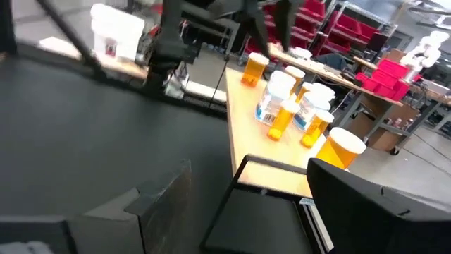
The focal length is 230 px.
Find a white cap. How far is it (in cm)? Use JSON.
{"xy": [347, 140], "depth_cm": 29.2}
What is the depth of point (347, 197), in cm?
7.6
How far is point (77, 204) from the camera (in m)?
0.318
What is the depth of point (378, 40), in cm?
373.7
